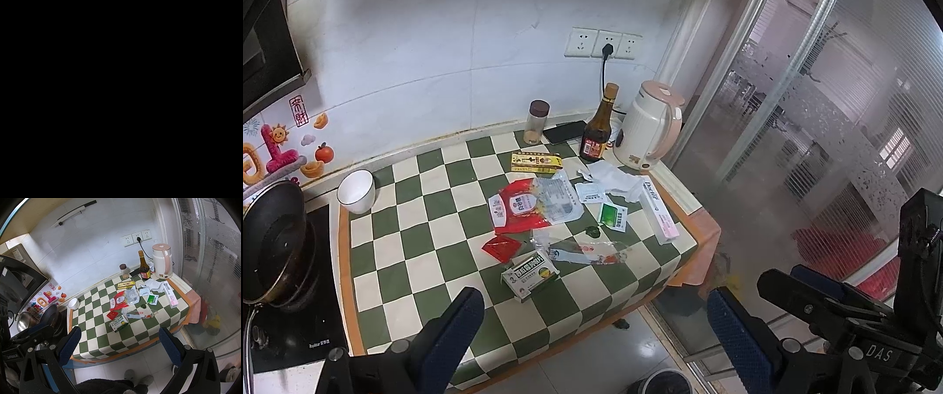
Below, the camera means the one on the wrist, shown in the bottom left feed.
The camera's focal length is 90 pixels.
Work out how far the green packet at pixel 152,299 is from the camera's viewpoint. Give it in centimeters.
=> 57.9 centimeters
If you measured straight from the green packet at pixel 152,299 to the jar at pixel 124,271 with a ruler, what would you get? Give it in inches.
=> 13.3 inches
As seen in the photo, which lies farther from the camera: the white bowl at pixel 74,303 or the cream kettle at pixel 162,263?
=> The white bowl
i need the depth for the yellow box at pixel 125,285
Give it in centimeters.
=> 73.3 centimeters
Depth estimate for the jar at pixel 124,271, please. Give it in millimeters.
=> 748 millimeters
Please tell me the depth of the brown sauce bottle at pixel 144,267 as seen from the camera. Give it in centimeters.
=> 63.7 centimeters
